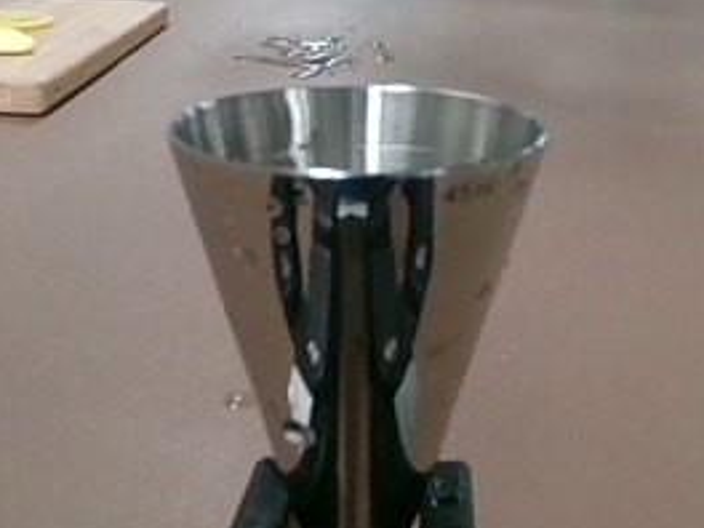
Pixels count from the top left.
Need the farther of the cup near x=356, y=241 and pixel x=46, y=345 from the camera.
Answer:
pixel x=46, y=345
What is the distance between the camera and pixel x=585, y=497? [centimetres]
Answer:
approx. 26.5 cm
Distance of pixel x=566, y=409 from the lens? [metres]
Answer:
approx. 0.306 m
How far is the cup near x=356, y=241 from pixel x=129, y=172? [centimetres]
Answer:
approx. 39.2 cm
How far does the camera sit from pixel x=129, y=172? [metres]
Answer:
approx. 0.486 m
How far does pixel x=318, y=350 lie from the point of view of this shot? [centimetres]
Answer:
approx. 11.8 cm
